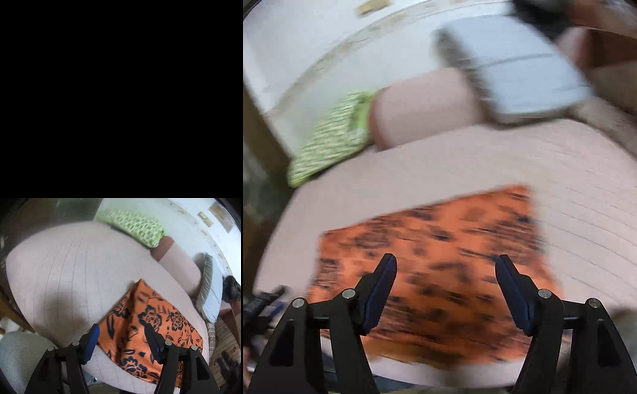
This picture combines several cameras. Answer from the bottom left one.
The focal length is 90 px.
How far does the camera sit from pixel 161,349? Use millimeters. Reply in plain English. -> The camera is separated from pixel 161,349 by 69 mm.
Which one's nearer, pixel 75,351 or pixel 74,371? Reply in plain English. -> Between pixel 74,371 and pixel 75,351, the nearer to the camera turns out to be pixel 74,371.
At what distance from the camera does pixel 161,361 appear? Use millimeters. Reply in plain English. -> By my estimate, pixel 161,361 is 62 mm from the camera.
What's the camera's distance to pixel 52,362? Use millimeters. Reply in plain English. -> Pixel 52,362 has a depth from the camera of 46 mm.
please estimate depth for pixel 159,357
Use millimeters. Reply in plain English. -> Pixel 159,357 lies at roughly 66 mm from the camera.
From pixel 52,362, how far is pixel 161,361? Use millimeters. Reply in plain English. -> The distance of pixel 52,362 from pixel 161,361 is about 92 mm.
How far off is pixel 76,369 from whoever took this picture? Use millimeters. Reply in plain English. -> The camera sees pixel 76,369 at a depth of 45 mm.
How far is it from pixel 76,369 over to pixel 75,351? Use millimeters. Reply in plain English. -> In the real scene, pixel 76,369 and pixel 75,351 are separated by 20 mm, point to point.
